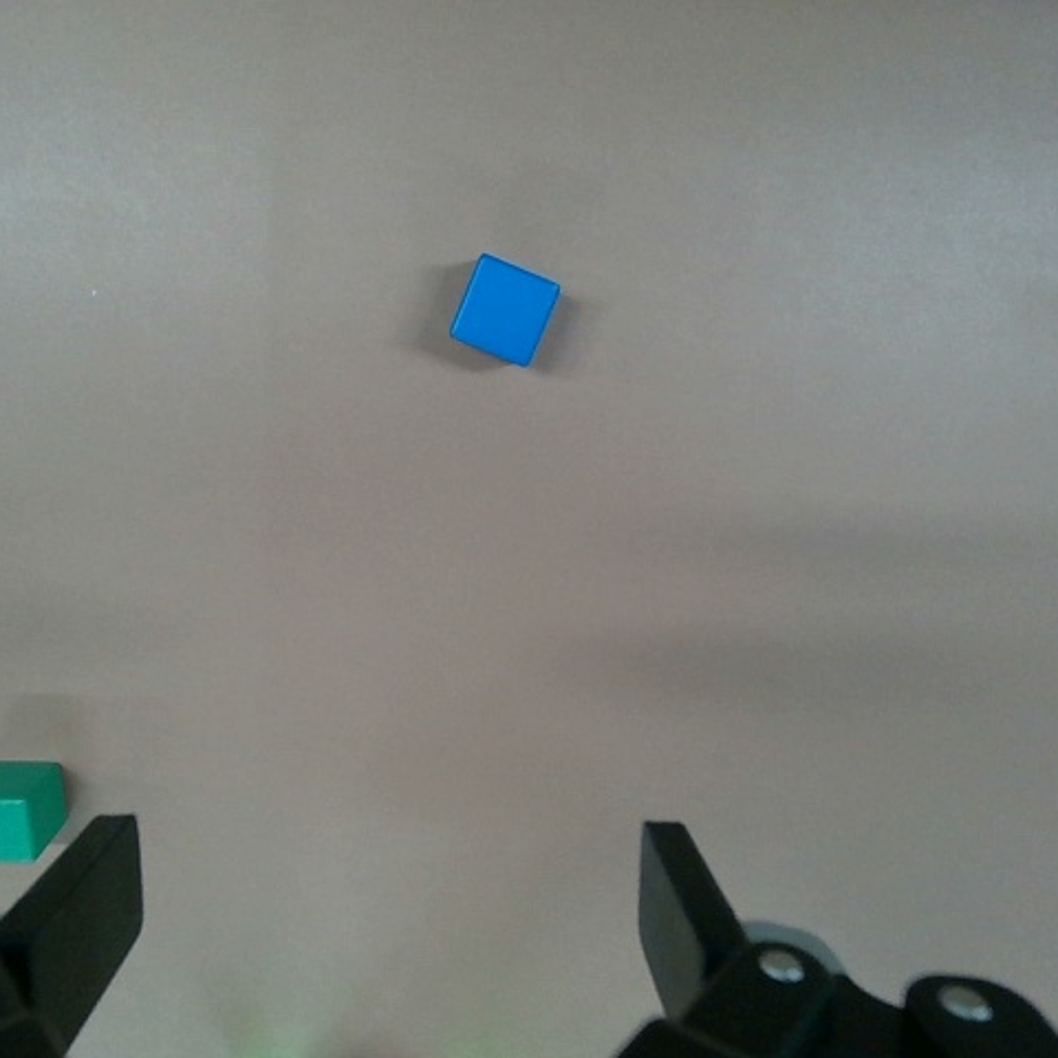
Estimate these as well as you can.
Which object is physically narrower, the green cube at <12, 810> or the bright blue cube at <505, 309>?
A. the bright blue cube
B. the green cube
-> A. the bright blue cube
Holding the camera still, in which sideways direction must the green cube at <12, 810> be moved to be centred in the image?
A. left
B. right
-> B. right
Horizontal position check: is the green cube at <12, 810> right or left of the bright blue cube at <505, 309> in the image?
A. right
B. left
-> B. left
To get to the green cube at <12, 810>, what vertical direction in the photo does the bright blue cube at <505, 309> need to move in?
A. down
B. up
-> A. down
